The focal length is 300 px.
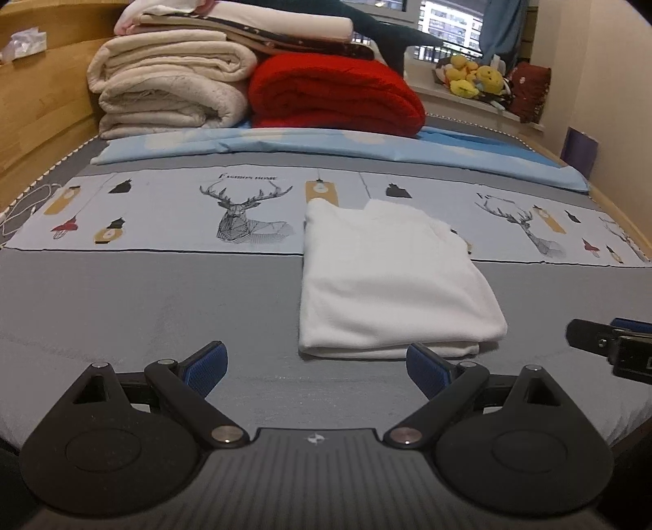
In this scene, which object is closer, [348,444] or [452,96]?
[348,444]

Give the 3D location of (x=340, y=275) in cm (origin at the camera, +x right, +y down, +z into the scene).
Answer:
(2.4, 0.2, 33.7)

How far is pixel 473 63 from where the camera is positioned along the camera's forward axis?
124.5 cm

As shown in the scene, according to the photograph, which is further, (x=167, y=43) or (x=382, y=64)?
(x=382, y=64)

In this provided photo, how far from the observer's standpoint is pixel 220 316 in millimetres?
343

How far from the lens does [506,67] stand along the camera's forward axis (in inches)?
55.70

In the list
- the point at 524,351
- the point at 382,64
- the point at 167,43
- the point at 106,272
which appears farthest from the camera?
the point at 382,64

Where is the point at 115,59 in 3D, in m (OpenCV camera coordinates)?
(-0.707, -0.744, 0.669)

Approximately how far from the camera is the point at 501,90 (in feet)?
4.09

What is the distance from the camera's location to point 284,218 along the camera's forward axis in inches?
20.08

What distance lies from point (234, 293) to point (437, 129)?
1108 mm

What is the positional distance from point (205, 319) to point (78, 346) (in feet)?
0.58

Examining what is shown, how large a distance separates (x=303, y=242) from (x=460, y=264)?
0.23m

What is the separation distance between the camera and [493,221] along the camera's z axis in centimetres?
57.7

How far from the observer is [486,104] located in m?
1.27

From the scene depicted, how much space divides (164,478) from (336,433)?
0.04 m

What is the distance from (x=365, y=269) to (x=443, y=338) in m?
0.12

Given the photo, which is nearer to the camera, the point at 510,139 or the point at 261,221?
the point at 261,221

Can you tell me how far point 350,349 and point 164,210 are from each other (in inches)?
16.68

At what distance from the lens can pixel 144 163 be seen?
0.67 m

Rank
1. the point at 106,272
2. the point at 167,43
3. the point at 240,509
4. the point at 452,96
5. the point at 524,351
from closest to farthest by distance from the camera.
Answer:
the point at 240,509 → the point at 524,351 → the point at 106,272 → the point at 167,43 → the point at 452,96

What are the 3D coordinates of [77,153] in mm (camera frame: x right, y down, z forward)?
(-826, -410, 728)

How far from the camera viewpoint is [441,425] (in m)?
0.06
